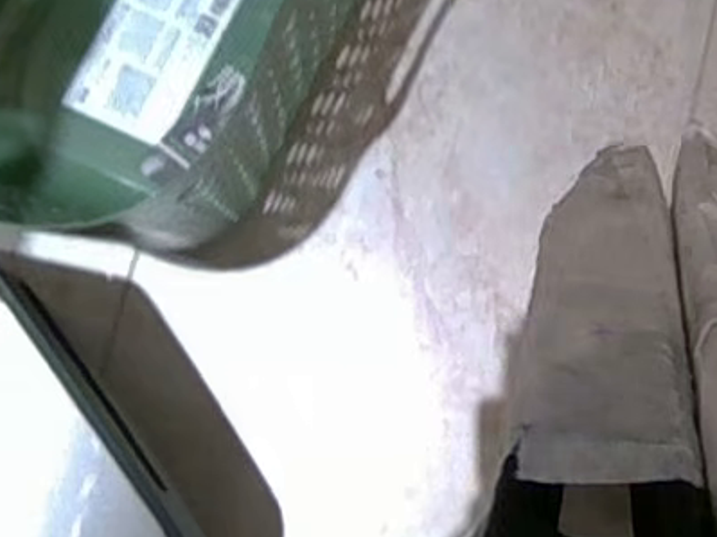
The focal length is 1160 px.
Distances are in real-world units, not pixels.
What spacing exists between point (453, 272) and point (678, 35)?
23.5 cm

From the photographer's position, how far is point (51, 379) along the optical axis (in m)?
0.54

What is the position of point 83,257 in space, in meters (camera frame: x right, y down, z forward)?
(-0.170, -0.009, 0.789)

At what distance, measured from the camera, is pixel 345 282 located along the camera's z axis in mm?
789

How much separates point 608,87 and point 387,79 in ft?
0.51

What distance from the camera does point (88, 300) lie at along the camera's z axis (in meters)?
0.79

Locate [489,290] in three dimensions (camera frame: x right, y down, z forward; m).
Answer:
(0.090, 0.013, 0.790)

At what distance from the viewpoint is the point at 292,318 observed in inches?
30.92

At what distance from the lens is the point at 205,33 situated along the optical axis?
2.660ft

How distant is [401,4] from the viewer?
0.81 metres

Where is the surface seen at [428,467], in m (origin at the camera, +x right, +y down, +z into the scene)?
(0.048, 0.128, 0.774)

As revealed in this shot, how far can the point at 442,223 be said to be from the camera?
793 millimetres

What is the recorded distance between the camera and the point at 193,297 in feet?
2.58

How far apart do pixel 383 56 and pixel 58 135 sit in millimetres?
217

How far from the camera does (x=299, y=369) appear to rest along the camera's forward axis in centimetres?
78.1
